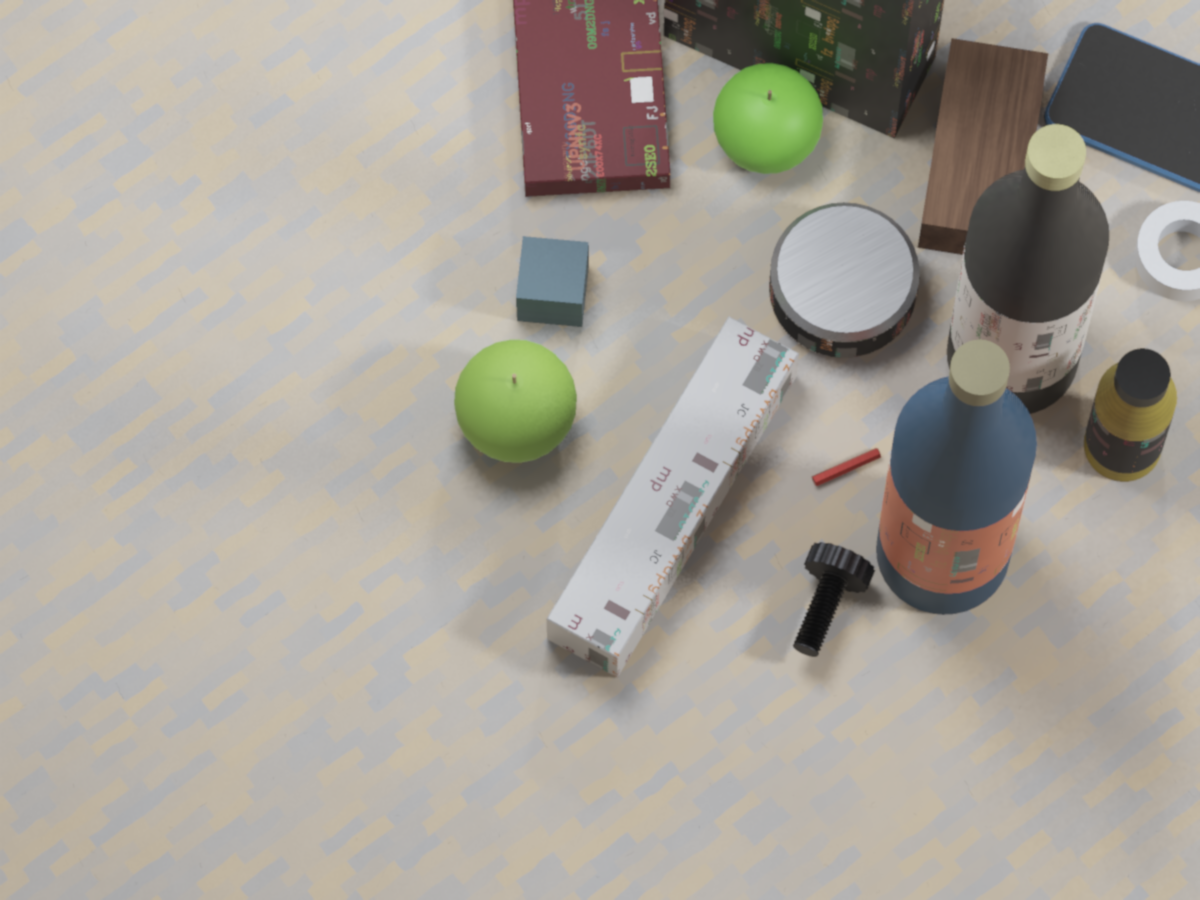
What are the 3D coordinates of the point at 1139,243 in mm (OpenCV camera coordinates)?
(309, -118, 2891)

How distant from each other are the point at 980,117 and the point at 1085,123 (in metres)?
0.071

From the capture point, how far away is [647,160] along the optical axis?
9.531 feet

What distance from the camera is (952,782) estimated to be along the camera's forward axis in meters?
2.806

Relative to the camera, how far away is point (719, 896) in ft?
9.137

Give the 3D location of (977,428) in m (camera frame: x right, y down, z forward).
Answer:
(0.195, -0.011, 2.609)

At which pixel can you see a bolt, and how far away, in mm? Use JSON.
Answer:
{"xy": [829, 591], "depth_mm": 2817}

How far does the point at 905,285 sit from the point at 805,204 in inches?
3.58

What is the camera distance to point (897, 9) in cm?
276.9

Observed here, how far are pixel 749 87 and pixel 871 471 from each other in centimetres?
23.0

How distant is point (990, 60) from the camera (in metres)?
2.908

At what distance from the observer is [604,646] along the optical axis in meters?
2.792

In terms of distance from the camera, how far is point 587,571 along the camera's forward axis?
2.806m

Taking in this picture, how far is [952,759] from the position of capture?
9.221ft

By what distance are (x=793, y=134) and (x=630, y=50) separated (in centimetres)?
11.6
